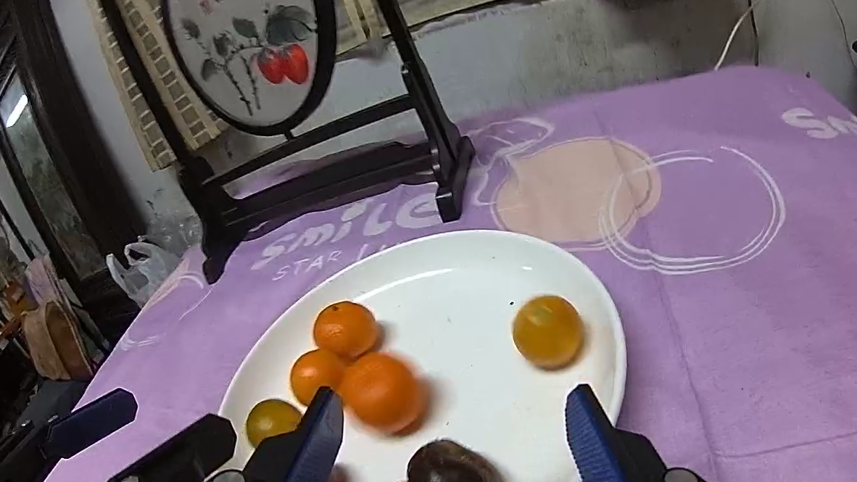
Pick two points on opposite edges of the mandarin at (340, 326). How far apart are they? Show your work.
True span ~ 4.3 cm
Endpoints: (317, 316), (375, 342)
Span in the image = sqrt((375 - 317)**2 + (342 - 316)**2) = 64 px
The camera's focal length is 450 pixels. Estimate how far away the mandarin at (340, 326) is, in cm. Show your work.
Depth = focal length * true span / span in the image = 450 * 4.3 / 64 = 30.2 cm
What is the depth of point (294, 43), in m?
0.370
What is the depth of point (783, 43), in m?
0.746
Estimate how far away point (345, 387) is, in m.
0.240
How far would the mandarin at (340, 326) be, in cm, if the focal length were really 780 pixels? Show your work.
Depth = focal length * true span / span in the image = 780 * 4.3 / 64 = 52.4 cm
